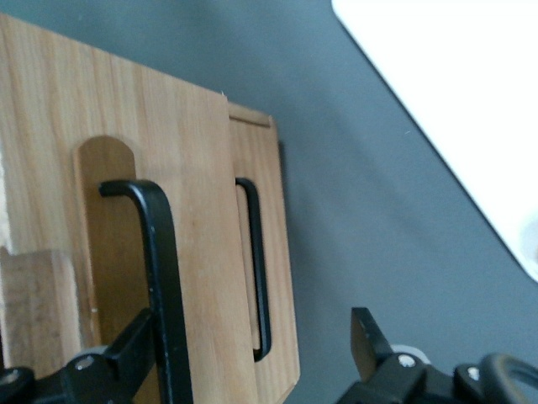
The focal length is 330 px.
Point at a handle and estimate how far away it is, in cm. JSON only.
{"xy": [253, 199], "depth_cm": 30.3}
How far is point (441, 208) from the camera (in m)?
0.33
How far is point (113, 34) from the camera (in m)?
0.55
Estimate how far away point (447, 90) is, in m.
0.32
